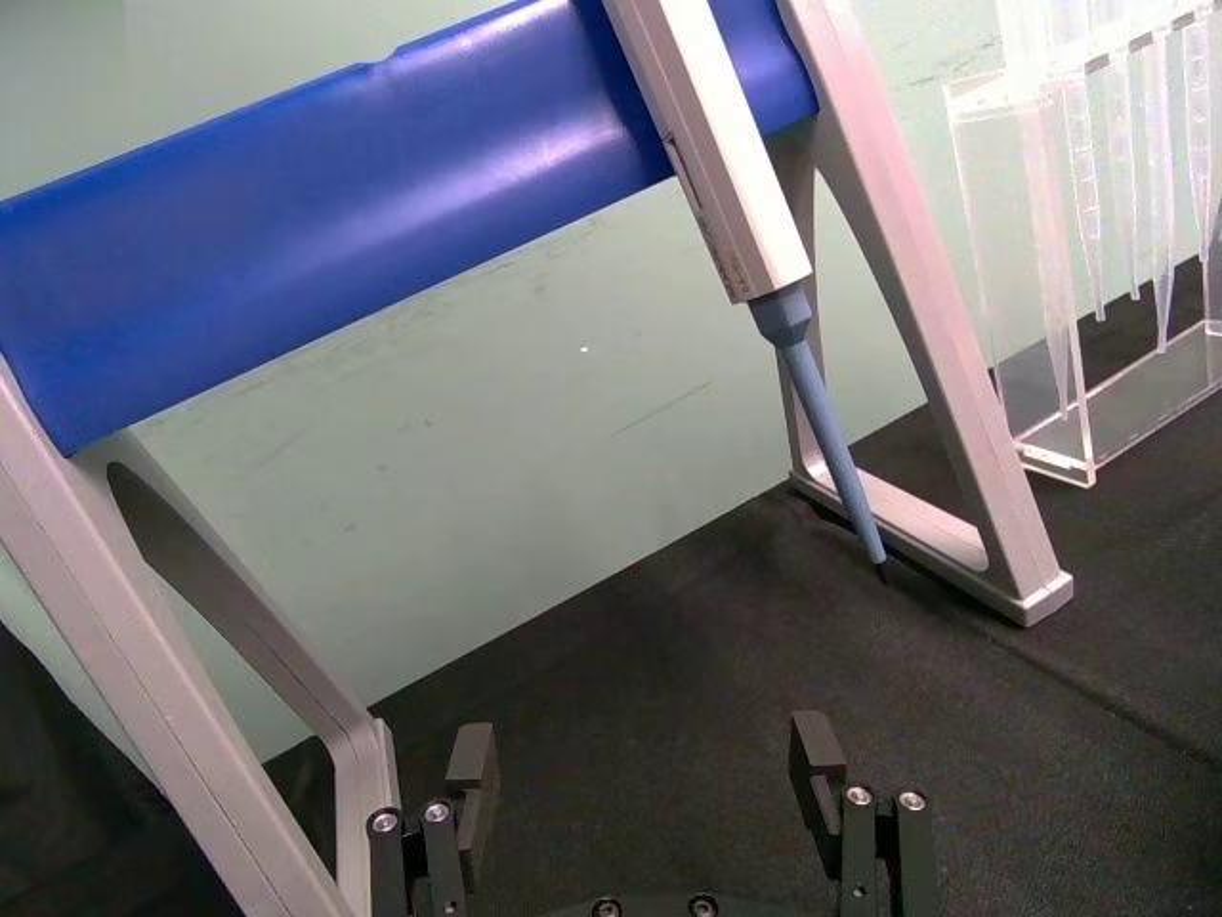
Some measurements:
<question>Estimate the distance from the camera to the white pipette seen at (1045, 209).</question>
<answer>0.311 m</answer>
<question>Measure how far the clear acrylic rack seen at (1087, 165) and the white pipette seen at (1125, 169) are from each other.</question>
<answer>0.028 m</answer>
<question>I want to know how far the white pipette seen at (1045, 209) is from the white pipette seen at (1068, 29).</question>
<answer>0.074 m</answer>
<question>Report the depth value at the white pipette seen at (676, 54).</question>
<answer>0.217 m</answer>
